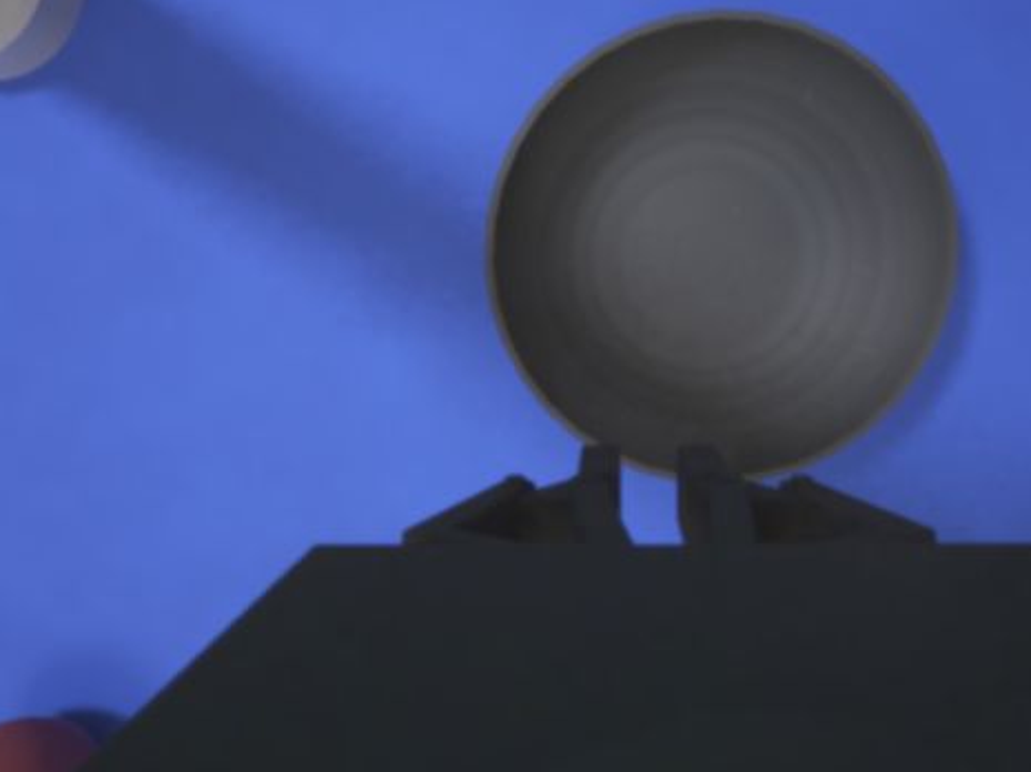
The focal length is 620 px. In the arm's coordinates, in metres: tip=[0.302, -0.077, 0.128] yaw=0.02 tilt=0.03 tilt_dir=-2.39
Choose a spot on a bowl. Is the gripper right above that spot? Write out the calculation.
Bowl: at (721, 242)
Where the gripper would land: (638, 402)
Offset right in the image ≈ 0.034 m
Offset up in the image ≈ 0.062 m
Image right, in the arm's axes = (cos(yaw), sin(yaw)) = (cos(0.02), sin(0.02)) = (1.000, 0.020)
Image up, in the arm's axes = (-sin(yaw), cos(yaw)) = (-0.020, 1.000)
Move = offset right × image right + offset up × image up = 0.034 × (1.000, 0.020) + 0.062 × (-0.020, 1.000) = (0.033, 0.063) m
Goal = tip + move = (0.302, -0.077) + (0.033, 0.063) = (0.335, -0.014) m
Distance to move = √(0.033² + 0.063²) = 0.071 m
Lined up (within 0.02 m)? 0.071 ≥ 0.02, so no
